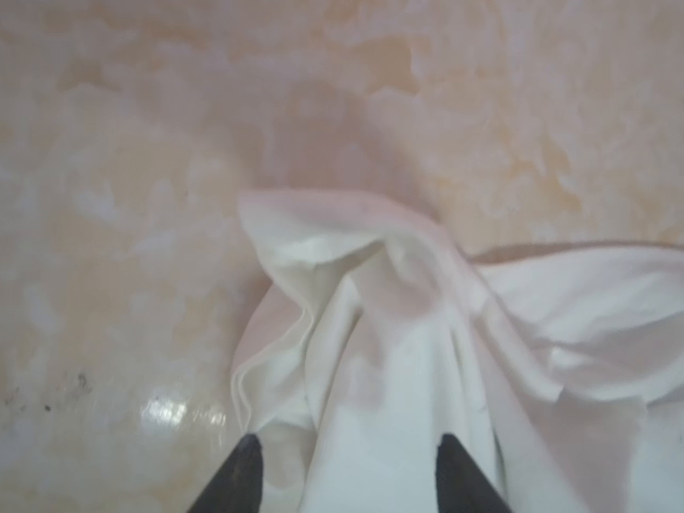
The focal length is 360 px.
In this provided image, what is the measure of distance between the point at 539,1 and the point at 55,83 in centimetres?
25.4

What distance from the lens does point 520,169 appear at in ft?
0.694

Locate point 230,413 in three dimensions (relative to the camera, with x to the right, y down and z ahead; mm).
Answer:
(-62, 82, 205)

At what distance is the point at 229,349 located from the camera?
0.657 ft

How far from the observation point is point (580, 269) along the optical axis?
225mm

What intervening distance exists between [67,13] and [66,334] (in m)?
0.144

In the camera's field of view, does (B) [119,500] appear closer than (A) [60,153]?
No

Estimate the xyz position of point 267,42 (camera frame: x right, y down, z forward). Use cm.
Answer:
(-3.7, -10.1, 18.1)

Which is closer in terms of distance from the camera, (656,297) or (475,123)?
(475,123)

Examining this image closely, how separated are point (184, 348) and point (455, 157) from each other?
0.179m

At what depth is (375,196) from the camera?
0.658 ft

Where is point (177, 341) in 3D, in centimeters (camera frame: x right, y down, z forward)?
(-8.8, 4.2, 19.5)

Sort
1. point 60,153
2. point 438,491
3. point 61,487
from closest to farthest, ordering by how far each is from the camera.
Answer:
point 438,491, point 60,153, point 61,487

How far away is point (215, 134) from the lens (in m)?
0.184

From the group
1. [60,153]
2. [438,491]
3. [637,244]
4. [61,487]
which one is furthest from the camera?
[637,244]

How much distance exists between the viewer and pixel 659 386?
231mm

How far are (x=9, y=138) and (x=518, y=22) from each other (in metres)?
0.266

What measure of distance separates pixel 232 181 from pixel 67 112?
0.080 metres

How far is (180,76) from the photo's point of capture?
7.00 inches

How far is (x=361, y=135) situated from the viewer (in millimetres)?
195

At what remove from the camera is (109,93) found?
17.4cm

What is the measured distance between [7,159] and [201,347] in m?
0.123
